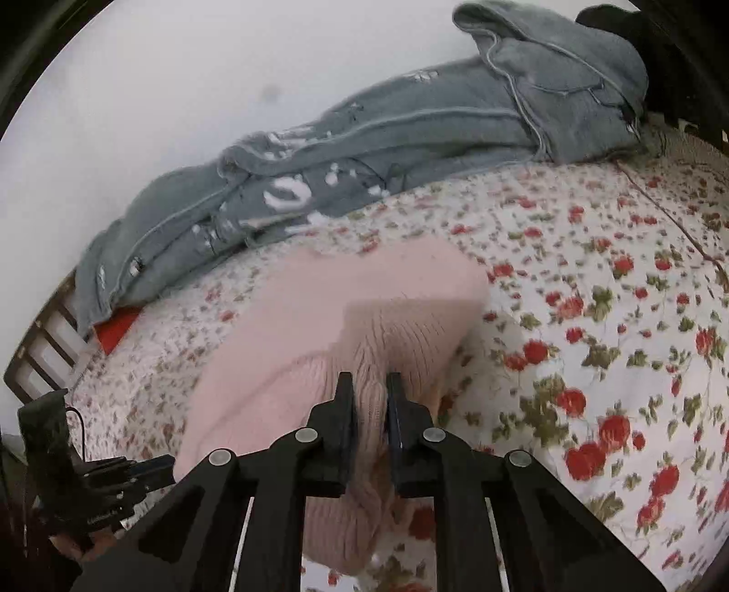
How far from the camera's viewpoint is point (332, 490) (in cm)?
6.6

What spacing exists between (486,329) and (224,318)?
1.241 feet

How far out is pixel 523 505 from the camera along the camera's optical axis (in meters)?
0.048

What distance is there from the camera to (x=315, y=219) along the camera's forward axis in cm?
50.0

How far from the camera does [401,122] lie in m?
0.380

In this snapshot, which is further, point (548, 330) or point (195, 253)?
point (195, 253)

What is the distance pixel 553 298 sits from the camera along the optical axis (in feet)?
0.575

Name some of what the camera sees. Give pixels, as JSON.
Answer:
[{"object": "sweater", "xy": [365, 319]}, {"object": "slatted headboard", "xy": [41, 346]}]

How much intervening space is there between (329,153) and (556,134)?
39.2 centimetres

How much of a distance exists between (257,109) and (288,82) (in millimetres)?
128

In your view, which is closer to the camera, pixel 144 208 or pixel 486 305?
pixel 486 305

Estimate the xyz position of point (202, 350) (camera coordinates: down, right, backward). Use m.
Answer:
(0.059, -0.244, -0.354)

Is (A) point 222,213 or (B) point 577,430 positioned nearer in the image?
(B) point 577,430

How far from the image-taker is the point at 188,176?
0.581m

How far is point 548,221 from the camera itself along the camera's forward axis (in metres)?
0.250

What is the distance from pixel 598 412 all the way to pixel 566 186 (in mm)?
321

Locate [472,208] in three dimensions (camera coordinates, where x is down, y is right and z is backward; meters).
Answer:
(-0.131, 0.132, -0.329)

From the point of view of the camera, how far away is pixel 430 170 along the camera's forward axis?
1.392 ft
